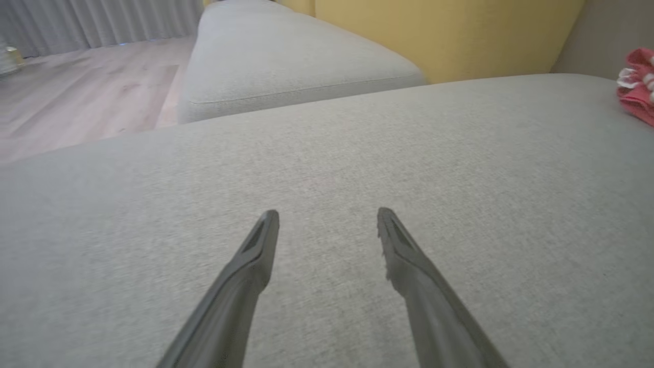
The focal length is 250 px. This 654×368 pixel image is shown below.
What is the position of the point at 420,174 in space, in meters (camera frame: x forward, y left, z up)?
(0.199, -0.075, 0.017)

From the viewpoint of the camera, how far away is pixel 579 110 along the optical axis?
29.2cm

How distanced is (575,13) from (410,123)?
618 millimetres

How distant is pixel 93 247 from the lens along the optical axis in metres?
0.159

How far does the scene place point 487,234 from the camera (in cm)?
15.7

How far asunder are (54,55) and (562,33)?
405.3 centimetres

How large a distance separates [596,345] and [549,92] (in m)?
0.363

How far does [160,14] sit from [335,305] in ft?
12.178

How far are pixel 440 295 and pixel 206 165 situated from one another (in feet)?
0.706

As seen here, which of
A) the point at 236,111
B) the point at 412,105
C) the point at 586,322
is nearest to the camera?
the point at 586,322

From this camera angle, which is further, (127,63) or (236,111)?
(127,63)

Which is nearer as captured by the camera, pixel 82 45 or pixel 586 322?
pixel 586 322

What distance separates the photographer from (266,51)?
597 mm

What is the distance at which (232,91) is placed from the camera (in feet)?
1.554

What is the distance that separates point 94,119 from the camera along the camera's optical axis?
3.946 feet

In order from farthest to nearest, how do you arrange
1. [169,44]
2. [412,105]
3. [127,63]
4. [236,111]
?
[169,44], [127,63], [236,111], [412,105]

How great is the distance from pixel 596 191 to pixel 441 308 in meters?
0.220

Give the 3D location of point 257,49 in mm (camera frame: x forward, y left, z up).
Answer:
(607, 171, 359)

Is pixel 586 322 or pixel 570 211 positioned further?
pixel 570 211

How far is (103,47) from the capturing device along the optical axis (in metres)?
2.560

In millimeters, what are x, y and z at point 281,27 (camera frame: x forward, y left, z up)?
(825, 151, 563)

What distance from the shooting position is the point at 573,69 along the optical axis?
0.576 metres

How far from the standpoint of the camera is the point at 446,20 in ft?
1.765
